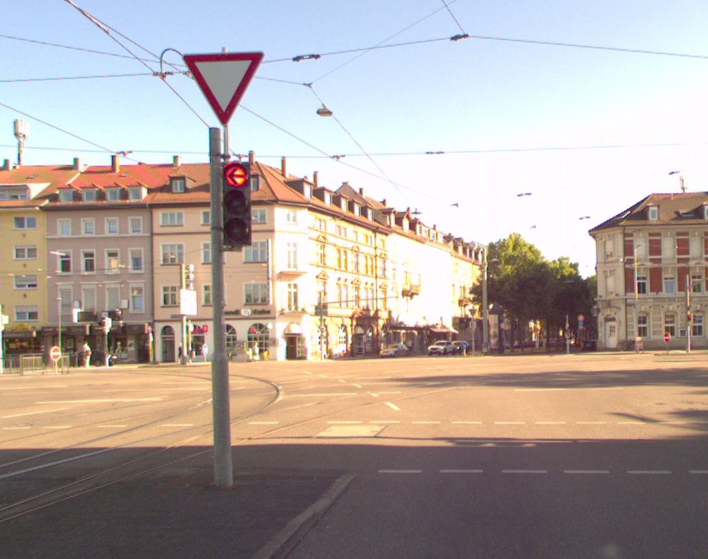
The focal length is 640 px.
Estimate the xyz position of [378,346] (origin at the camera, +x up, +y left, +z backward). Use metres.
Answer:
(-7.74, -3.35, -74.12)

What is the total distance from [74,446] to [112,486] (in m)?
3.33

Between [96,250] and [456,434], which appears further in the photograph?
[96,250]

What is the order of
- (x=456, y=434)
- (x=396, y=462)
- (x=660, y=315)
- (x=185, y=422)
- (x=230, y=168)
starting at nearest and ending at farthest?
(x=230, y=168)
(x=396, y=462)
(x=456, y=434)
(x=185, y=422)
(x=660, y=315)

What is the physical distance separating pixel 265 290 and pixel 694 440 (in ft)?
178

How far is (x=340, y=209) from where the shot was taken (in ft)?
233

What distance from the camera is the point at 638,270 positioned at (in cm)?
5391

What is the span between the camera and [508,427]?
969 centimetres

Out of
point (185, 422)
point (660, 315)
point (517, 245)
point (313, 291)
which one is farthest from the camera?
point (517, 245)

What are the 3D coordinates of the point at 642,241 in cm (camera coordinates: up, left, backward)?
(350, -2612, -5424)

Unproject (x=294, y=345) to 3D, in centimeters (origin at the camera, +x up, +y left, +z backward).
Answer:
(-634, 514, -6288)

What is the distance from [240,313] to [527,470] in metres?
55.4

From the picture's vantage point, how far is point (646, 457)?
7.09m

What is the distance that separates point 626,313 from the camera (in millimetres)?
53753

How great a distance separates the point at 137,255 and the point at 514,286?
36.3 metres

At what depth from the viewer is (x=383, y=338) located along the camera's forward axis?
249 feet

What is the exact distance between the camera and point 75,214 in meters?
64.8

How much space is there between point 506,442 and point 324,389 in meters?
9.95

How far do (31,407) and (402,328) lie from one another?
215 feet

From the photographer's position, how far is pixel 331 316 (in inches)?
2551

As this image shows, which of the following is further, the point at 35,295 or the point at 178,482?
the point at 35,295

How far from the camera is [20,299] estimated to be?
6507cm

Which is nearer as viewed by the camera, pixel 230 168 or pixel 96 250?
pixel 230 168
